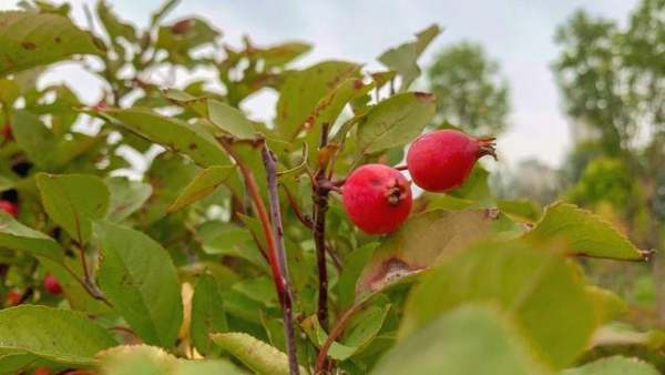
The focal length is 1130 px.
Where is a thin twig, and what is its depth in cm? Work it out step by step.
Pixel: (321, 231)
Edges: (324, 127), (324, 328)
Span in pixels = 328 − 127 = 201 px
Real span ≈ 5.2 cm
Depth = focal length × real span ÷ span in pixels = 1130 × 5.2 ÷ 201 = 29.2 cm
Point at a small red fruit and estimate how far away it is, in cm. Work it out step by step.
Pixel: (446, 159)
Edges: (409, 171), (493, 142)
Span in pixels = √((493 − 409)² + (171 − 142)²) = 89 px
Real span ≈ 2.2 cm
Depth = focal length × real span ÷ span in pixels = 1130 × 2.2 ÷ 89 = 27.9 cm
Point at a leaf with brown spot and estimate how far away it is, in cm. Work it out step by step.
Pixel: (426, 244)
Edges: (356, 283), (495, 210)
Span in pixels = √((495 − 356)² + (283 − 210)²) = 157 px
Real span ≈ 3.9 cm
Depth = focal length × real span ÷ span in pixels = 1130 × 3.9 ÷ 157 = 28.1 cm
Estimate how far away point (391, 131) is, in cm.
31.7
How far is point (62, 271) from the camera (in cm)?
37.6
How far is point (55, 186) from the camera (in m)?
0.342
